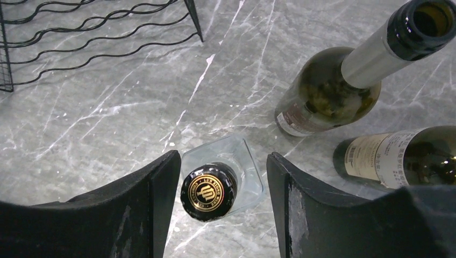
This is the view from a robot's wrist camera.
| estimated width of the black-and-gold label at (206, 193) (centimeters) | 2 |
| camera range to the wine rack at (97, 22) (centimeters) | 43 |
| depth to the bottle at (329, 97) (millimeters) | 199 |
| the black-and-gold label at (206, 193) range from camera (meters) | 0.12 |
